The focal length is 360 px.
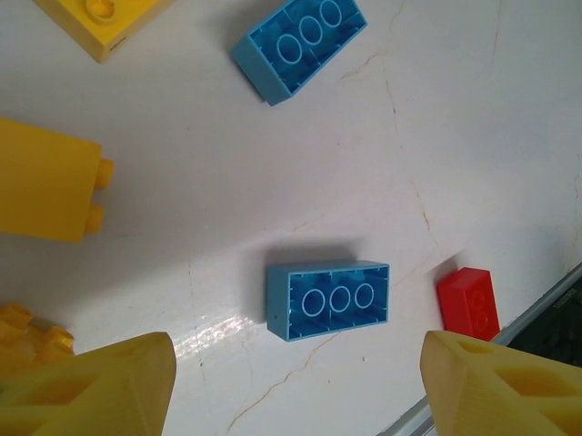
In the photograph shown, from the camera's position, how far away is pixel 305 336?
16.2 cm

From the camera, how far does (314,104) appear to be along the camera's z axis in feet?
0.629

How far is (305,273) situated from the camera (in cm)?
16.3

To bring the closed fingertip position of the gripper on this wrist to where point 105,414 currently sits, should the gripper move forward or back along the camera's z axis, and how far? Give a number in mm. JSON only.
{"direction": "back", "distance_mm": 30}

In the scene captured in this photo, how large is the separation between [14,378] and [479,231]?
288 millimetres

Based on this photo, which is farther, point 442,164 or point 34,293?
point 442,164

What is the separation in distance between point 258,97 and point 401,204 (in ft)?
0.373

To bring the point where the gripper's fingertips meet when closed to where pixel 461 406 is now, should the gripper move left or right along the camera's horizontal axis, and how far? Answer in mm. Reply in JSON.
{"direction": "right", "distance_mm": 34}

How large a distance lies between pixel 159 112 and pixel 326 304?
0.116 meters

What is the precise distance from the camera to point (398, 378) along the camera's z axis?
0.760 ft

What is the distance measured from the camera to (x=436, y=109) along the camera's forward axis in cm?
24.5

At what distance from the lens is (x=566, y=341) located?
0.334 m

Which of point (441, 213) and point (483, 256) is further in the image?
point (483, 256)

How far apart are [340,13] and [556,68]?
281 millimetres

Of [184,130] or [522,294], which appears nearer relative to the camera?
[184,130]

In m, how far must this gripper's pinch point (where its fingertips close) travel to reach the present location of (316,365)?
0.114

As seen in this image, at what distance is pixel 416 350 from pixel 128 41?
241 millimetres

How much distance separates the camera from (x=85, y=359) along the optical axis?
0.076 meters

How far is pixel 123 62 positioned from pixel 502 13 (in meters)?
0.297

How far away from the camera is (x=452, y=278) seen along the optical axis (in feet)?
0.815

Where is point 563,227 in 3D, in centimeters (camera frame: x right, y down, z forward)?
(27.0, 1.0, 35.1)

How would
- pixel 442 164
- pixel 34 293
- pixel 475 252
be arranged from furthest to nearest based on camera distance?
pixel 475 252
pixel 442 164
pixel 34 293

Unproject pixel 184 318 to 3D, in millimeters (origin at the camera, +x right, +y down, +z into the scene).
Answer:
(-47, 45, 158)

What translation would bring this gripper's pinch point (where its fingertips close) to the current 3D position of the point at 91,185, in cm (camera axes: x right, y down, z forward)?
(-6.4, -4.5, 1.7)

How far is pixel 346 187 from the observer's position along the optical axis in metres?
0.204

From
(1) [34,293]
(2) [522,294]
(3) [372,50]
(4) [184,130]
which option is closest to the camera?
(1) [34,293]

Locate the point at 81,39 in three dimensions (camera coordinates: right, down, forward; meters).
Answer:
(-0.077, -0.065, 0.130)
